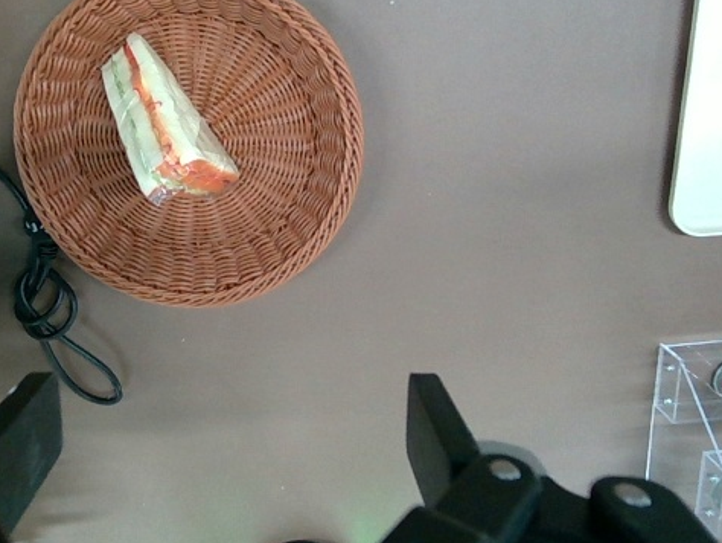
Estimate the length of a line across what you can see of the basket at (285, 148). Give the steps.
Actual span: about 29.0 cm
Edges: (14, 135), (363, 135)
Span in the image = 363 - 14 = 349 px
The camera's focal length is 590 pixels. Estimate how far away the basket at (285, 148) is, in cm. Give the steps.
Distance from the camera = focal length * actual span / span in the image = 590 * 29.0 / 349 = 49.0 cm
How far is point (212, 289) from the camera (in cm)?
53.8
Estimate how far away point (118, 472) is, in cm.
64.8
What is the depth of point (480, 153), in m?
0.56
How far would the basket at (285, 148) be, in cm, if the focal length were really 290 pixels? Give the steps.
Distance from the camera = focal length * actual span / span in the image = 290 * 29.0 / 349 = 24.1 cm
